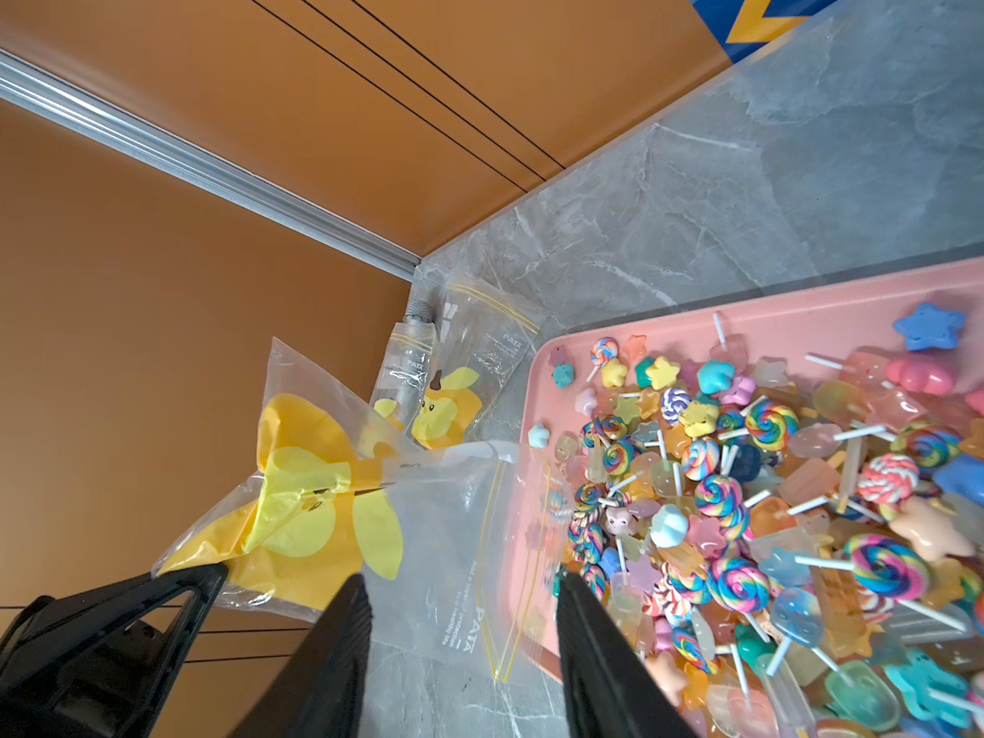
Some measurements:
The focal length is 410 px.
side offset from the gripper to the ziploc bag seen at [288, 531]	8.6 centimetres left
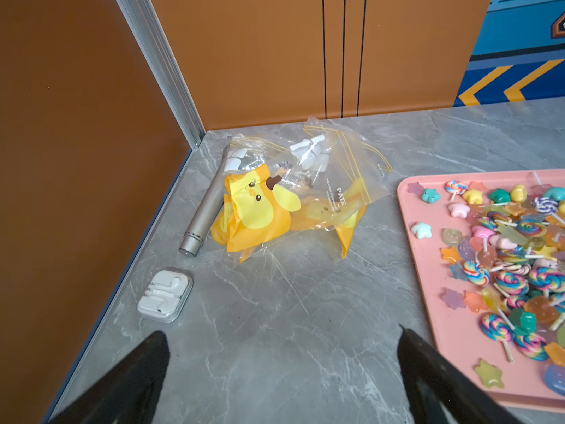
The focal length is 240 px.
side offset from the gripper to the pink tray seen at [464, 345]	17.9 centimetres right
